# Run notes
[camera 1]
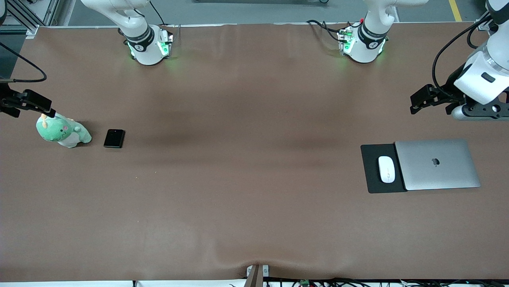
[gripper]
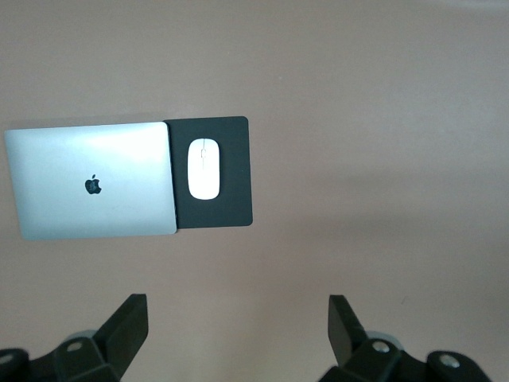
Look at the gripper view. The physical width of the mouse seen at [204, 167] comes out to 5.8 centimeters.
